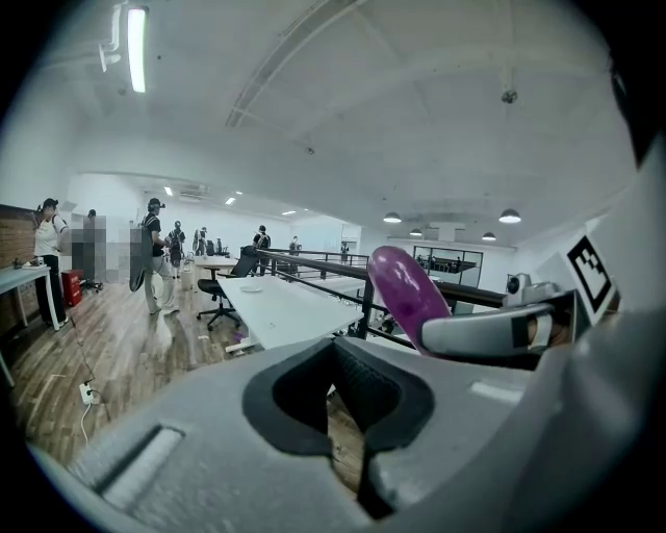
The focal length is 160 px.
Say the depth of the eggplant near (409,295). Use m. Estimated at 0.124m.
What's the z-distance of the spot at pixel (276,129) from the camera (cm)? 272.3cm, roughly.
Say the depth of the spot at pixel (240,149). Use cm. It's roughly 245.0cm from the lens.
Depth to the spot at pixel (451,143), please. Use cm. I'd say 232.9cm.
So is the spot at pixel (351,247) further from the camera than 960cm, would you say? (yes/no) No.
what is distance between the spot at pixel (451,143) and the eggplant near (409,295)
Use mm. They're about 4173mm apart.
